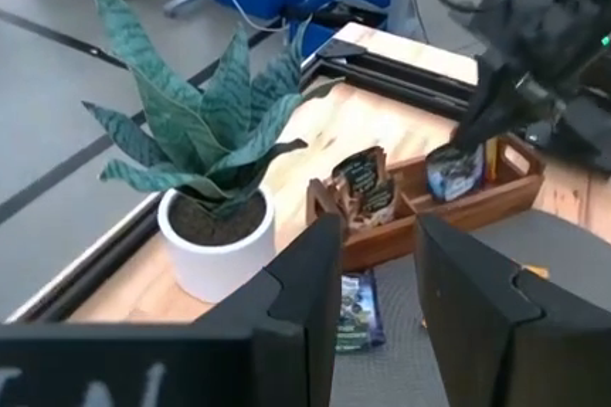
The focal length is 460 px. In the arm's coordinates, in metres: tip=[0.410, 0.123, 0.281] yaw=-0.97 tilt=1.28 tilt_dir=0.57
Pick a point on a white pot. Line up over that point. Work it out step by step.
White pot: at (219, 268)
Going straight down, the gripper lands: below the image
Gap right in the image ≈ -0.084 m
Gap up in the image ≈ 0.162 m
Image right, in the arm's axes = (cos(yaw), sin(yaw)) = (cos(-0.97), sin(-0.97)) = (0.565, -0.825)
Image up, in the arm's axes = (-sin(yaw), cos(yaw)) = (0.825, 0.565)
Move = gap right × image right + gap up × image up = -0.084 × (0.565, -0.825) + 0.162 × (0.825, 0.565) = (0.086, 0.161) m
New position = tip + move = (0.410, 0.123) + (0.086, 0.161) = (0.496, 0.284) m
Length of the move = √(0.086² + 0.161²) = 0.183 m
Lined up already (within 0.02 m)? 0.183 ≥ 0.02, so no
